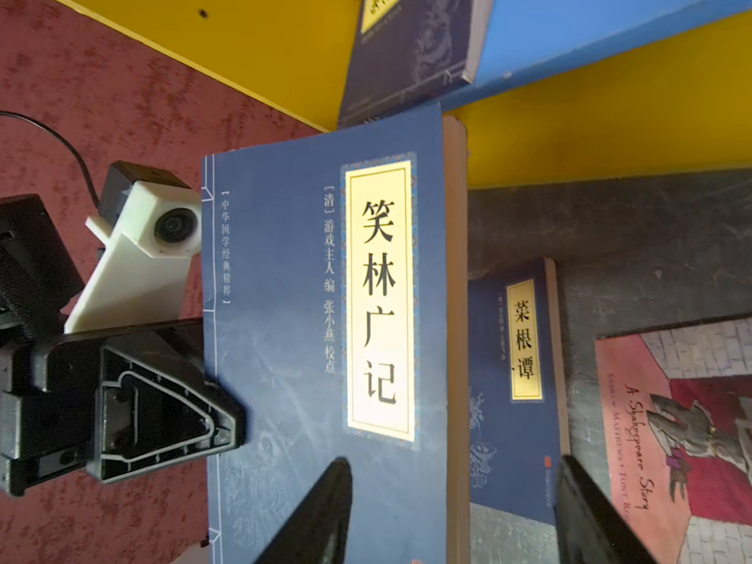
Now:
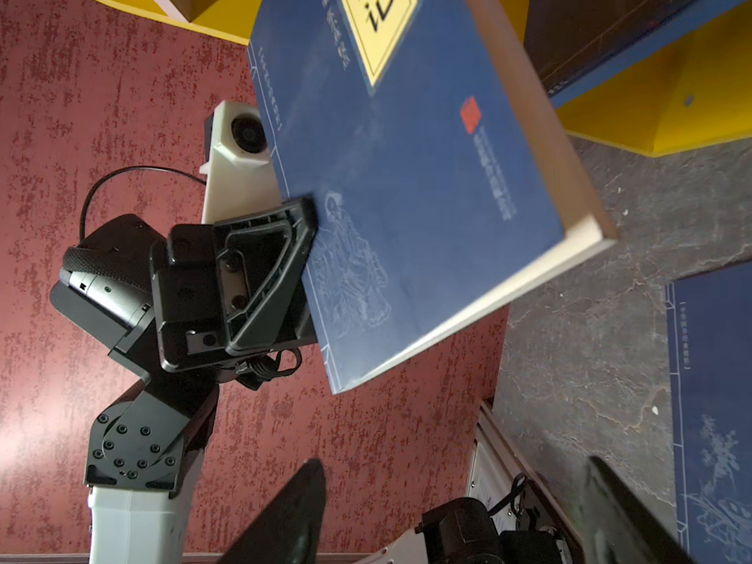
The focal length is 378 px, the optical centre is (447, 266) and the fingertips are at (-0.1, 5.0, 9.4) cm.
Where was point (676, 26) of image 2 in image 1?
[449, 99]
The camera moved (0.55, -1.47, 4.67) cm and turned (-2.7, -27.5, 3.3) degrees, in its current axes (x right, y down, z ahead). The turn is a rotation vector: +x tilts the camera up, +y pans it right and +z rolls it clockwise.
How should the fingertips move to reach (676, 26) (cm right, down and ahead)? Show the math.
In image 1: (449, 99)
Lens distortion: small
Without the rotation = (449, 99) rotated by (2.7, 27.5, -3.3) degrees = (636, 49)
Shift in x = 636 − 676 = -40 px
Pixels from centre = 636 − 447 = 189 px
Depth = (focal length × move right − pixels from centre × move ahead) ÷ shift = (378 × 0.55 − 189 × 4.67) ÷ (-40) = (207.9 − 882.63) ÷ (-40) = -674.73 ÷ (-40) = 16.9 cm
Right of the camera ≈ 10.3 cm
Down from the camera ≈ -10.1 cm
Offset = (right, down, depth) − fingertips = (10.3, -10.1, 16.9) − (-0.1, 5.0, 9.4) = (10.4, -15.1, 7.5) cm
Would the fingertips close on that exact spot? no
